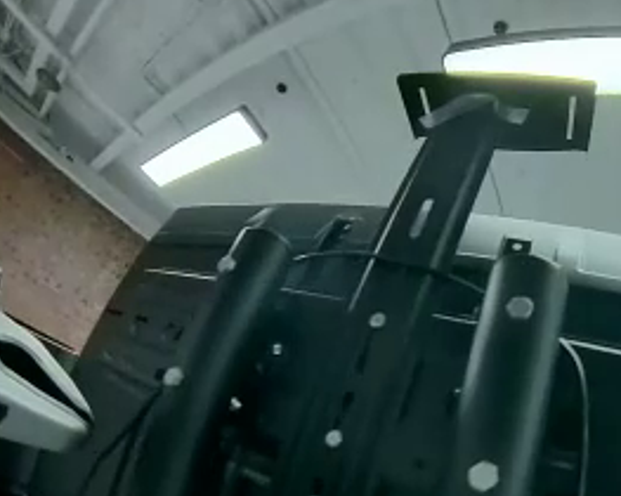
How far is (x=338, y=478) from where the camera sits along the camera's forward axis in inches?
7.71

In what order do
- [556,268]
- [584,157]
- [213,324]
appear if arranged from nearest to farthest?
[556,268] < [213,324] < [584,157]

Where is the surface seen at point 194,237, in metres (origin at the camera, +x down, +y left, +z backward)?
(-0.022, 0.193, -0.653)

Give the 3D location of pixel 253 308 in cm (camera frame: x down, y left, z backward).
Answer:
(4.4, 4.3, -28.4)

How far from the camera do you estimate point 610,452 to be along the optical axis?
0.13 meters

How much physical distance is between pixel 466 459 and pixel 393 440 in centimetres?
7.1

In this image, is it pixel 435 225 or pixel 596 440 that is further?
pixel 435 225

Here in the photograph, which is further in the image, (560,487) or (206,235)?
(206,235)

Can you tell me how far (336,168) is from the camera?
2.25m

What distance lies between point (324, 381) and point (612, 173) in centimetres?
172.3

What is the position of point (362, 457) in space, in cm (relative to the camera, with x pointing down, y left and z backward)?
(12.7, -2.5, -19.7)

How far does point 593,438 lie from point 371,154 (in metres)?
2.01

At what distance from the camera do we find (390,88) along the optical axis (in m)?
1.69

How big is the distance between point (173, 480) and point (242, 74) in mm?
2141

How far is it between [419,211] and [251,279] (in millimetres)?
147

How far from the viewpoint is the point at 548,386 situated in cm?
14.3

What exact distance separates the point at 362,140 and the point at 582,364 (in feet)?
6.38

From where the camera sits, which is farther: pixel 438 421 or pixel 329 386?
pixel 329 386

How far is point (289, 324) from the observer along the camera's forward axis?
30.0 cm

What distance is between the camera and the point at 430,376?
21.3 cm

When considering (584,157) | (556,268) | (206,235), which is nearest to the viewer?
(556,268)

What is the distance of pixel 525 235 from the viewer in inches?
15.08

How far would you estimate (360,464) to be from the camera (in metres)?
0.20
